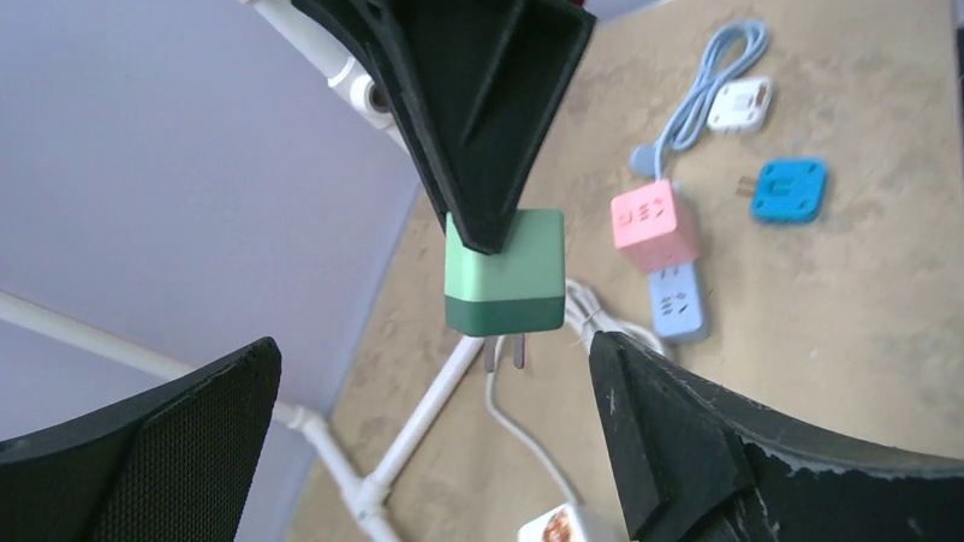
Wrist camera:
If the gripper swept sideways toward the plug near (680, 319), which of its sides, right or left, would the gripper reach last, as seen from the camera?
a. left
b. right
b.

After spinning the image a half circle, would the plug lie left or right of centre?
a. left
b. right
a.

